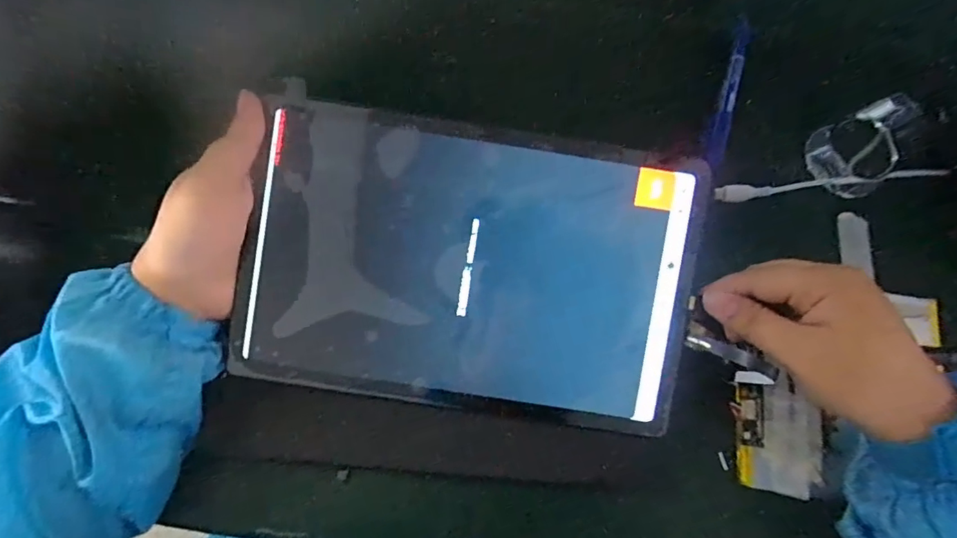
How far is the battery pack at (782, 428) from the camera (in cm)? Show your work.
Edges: (782, 372), (782, 495)
Physical span ≈ 7.1 cm
Apparent span = 495 − 372 = 123 px
Focal length ≈ 500 px
Depth = focal length × physical span / apparent span = 500 × 7.1 / 123 = 28.9 cm
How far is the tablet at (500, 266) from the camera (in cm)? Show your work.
Edges: (247, 233), (686, 300)
Physical span ≈ 24.1 cm
Apparent span = √((686 − 247)² + (300 − 233)²) = 444 px
Depth = focal length × physical span / apparent span = 500 × 24.1 / 444 = 27.1 cm
